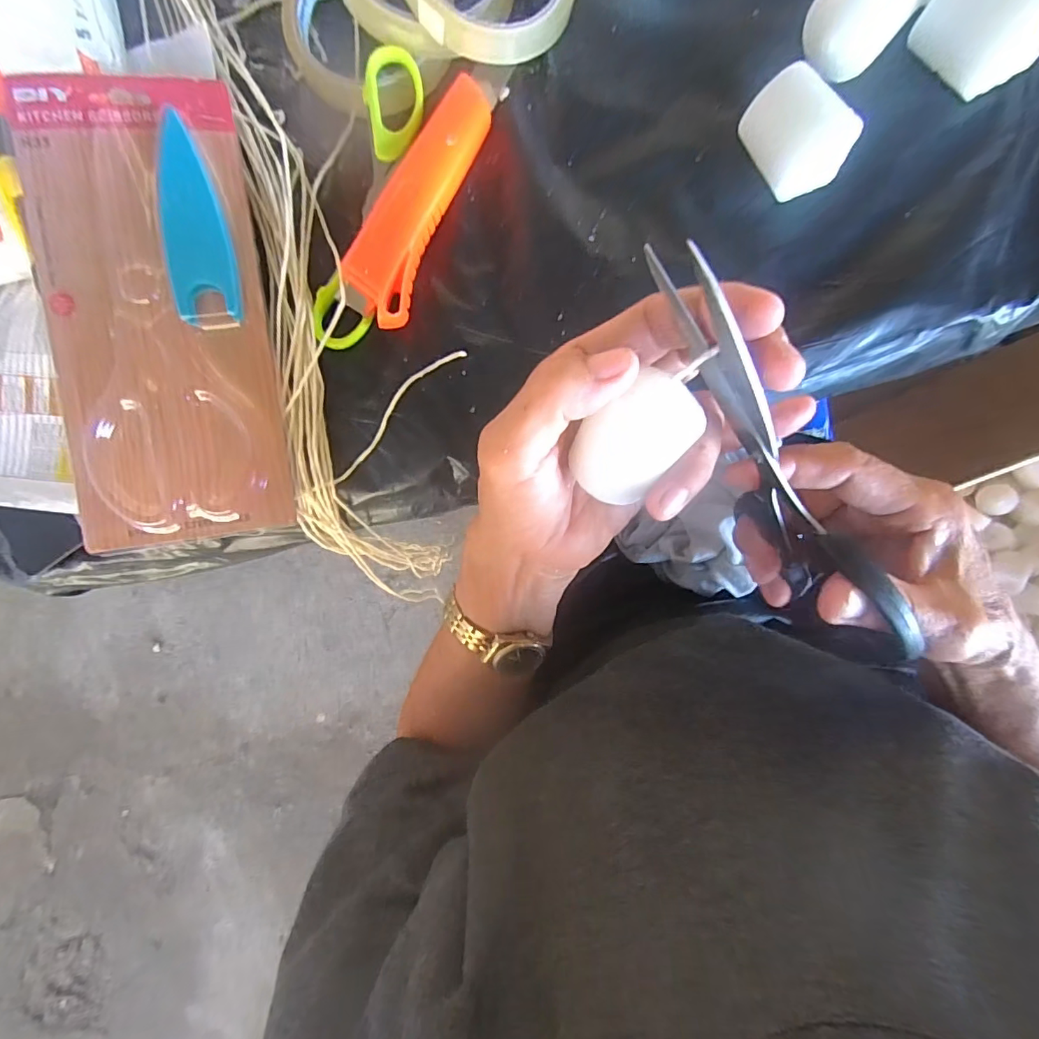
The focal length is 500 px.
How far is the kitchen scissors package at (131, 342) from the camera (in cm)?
26.0
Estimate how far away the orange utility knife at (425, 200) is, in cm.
26.3
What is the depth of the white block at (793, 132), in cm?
23.5
